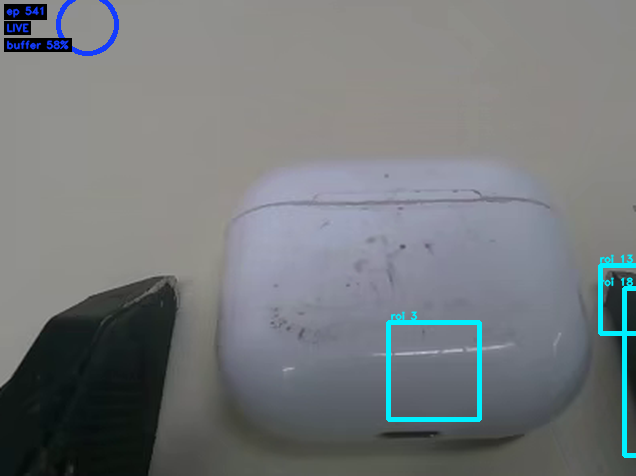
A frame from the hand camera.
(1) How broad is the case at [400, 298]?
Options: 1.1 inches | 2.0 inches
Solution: 2.0 inches
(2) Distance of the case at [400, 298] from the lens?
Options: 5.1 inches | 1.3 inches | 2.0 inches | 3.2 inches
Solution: 3.2 inches
